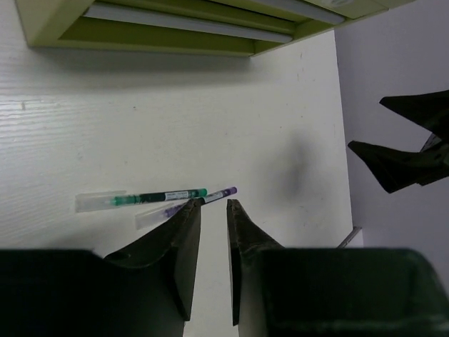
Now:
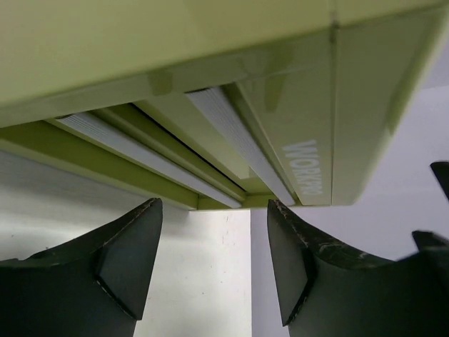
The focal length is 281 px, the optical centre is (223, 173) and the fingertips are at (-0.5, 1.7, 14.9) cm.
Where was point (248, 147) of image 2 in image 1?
out of view
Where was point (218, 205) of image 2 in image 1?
[272, 44]
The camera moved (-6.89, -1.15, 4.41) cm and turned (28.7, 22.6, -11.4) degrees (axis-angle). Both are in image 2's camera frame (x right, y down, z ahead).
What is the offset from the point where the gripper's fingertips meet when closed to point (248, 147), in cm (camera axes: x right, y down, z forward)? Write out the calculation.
Match in image 1: out of view, so can't triangulate
Depth ~ 14.8 cm
Right of the camera = (x - centre x) * depth / focal length = (248 - 223) * 14.8 / 281 = 1.3 cm
Down from the camera = (y - centre y) * depth / focal length = (147 - 173) * 14.8 / 281 = -1.4 cm
Offset = (right, down, depth) - fingertips = (1.3, -1.4, 14.8) - (-0.5, 1.7, 14.9) = (1.8, -3.1, -0.1) cm
Is that point where the fingertips would close? no
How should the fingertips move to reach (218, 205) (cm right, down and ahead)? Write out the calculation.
Match in image 1: (272, 44)
Lens distortion: small
Without the rotation = (272, 44) rotated by (-28.7, -22.6, 11.4) degrees = (168, 194)
Disparity in x = 168 - 218 = -50 px
Pixels from centre = 168 - 223 = -55 px
Depth = (focal length * move right - pixels from centre * move ahead) / disparity = (281 * (-6.89) - (-55) * 4.41) / (-50) = (-1936.09 - (-242.55)) / (-50) = -1693.54 / (-50) = 33.9 cm
Right of the camera = (x - centre x) * depth / focal length = (218 - 223) * 33.9 / 281 = -0.6 cm
Down from the camera = (y - centre y) * depth / focal length = (205 - 173) * 33.9 / 281 = 3.9 cm
Offset = (right, down, depth) - fingertips = (-0.6, 3.9, 33.9) - (-0.5, 1.7, 14.9) = (-0.1, 2.2, 19.0) cm
Is that point where the fingertips would close? no
